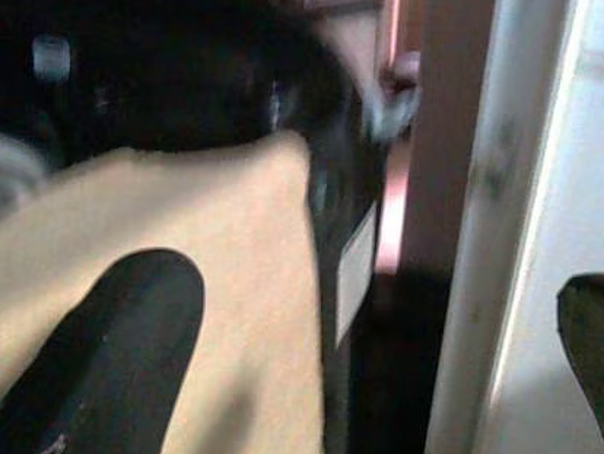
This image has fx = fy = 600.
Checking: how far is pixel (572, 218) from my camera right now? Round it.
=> Approximately 15in
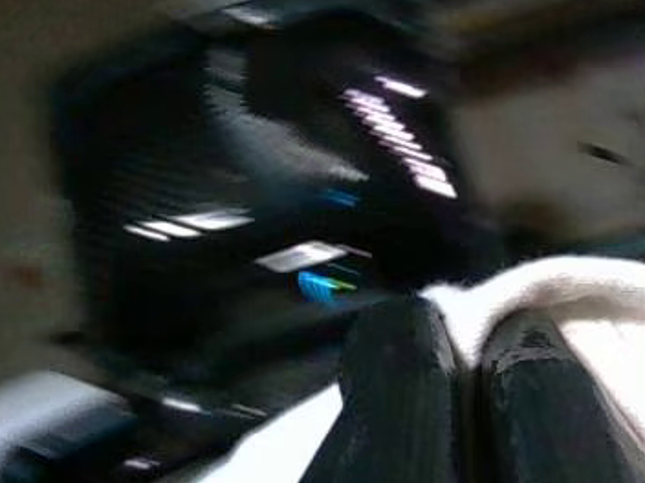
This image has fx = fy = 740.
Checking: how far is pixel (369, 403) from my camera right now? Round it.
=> Approximately 3in
